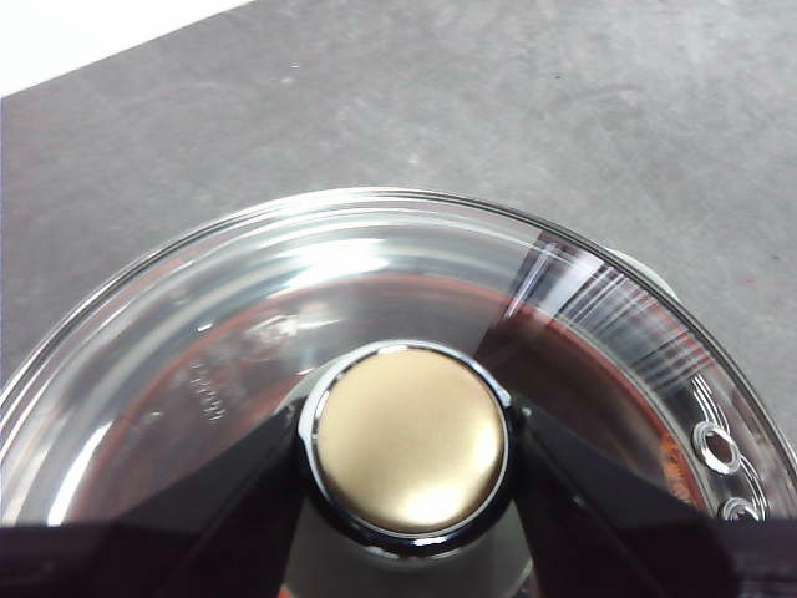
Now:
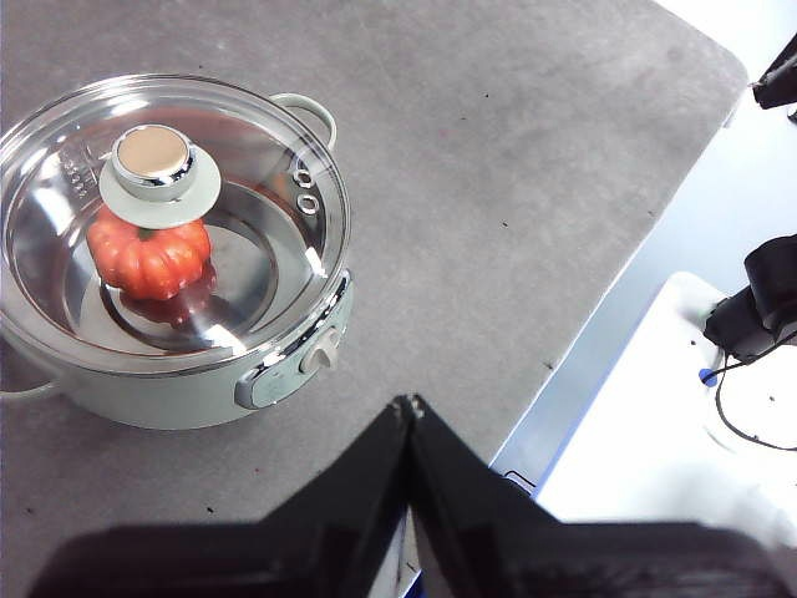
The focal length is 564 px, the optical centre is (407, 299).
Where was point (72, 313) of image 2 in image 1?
out of view
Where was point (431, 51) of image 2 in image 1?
[703, 160]
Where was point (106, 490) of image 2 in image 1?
out of view
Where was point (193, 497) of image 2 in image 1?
out of view
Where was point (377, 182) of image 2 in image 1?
hidden
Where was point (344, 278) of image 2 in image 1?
out of view
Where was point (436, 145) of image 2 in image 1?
[743, 301]
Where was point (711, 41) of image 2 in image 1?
out of view
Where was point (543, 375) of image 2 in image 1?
out of view
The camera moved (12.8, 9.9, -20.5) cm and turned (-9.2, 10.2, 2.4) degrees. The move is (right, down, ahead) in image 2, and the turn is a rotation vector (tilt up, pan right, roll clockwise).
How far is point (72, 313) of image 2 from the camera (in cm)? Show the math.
In image 1: out of view, so can't triangulate
Depth ≈ 41.3 cm
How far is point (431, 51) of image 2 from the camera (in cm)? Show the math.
In image 1: (703, 160)
Lens distortion: small
Corrected for the turn = (703, 160) rotated by (9.2, -10.2, -2.4) degrees = (589, 63)
Shift in x = 589 - 431 = 158 px
Pixels from centre = 589 - 407 = 182 px
Depth = (focal length × move right - pixels from centre × move ahead) / shift = (564 × 12.8 - 182 × (-20.5)) / 158 = (7219.2 - (-3731)) / 158 = 10950.2 / 158 = 69.3 cm
